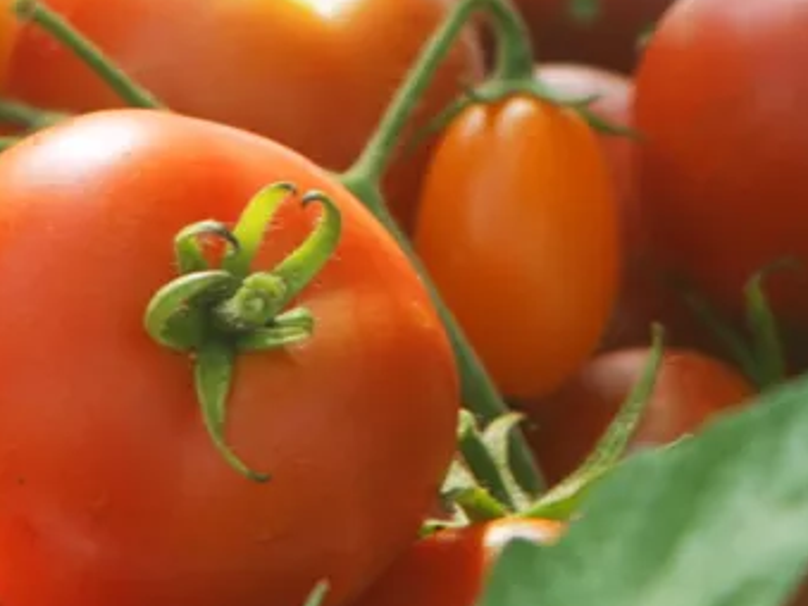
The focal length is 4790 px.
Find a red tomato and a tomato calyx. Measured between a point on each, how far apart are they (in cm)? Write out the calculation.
Red tomato: at (125, 413), depth ≈ 63.2 cm
Tomato calyx: at (239, 299), depth ≈ 62.3 cm
Offset in the image plane ≈ 2.3 cm
Depth offset = 63.2 − 62.3 = 0.9 cm
Straight-line distance = √(offset in the image plane² + depth offset²) = √(2.3² + 0.9²) = 2.5 cm
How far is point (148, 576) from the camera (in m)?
0.640
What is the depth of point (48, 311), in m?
0.629
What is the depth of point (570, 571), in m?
0.446
